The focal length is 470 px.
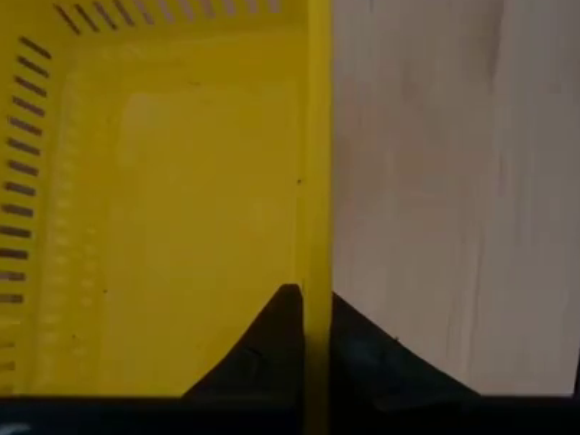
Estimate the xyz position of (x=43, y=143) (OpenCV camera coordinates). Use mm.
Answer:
(-98, -29, 180)

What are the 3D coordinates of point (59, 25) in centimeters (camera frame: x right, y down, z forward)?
(-9.2, -7.7, 18.3)

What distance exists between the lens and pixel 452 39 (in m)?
0.262

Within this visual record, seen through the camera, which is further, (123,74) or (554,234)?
(554,234)

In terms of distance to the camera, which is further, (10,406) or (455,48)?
(455,48)

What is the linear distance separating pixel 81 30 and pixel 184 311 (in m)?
0.121

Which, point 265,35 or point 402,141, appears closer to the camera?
point 265,35

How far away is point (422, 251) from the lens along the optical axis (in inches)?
10.98

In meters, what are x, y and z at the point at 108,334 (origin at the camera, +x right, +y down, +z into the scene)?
(-0.071, 0.046, 0.177)

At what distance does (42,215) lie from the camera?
17.6 cm

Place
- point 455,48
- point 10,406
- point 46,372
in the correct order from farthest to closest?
1. point 455,48
2. point 46,372
3. point 10,406

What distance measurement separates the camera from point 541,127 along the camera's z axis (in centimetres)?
26.6

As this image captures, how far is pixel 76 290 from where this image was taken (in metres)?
0.179

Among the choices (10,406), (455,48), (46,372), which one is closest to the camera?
(10,406)

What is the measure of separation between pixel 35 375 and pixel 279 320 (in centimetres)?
13.1

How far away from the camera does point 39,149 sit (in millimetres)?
178

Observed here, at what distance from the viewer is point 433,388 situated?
62 mm

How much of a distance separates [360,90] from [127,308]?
17.4 centimetres

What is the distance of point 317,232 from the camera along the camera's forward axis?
85 millimetres

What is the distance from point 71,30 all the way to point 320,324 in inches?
6.68

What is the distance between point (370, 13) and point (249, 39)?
0.104m

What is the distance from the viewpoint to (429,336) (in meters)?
0.286
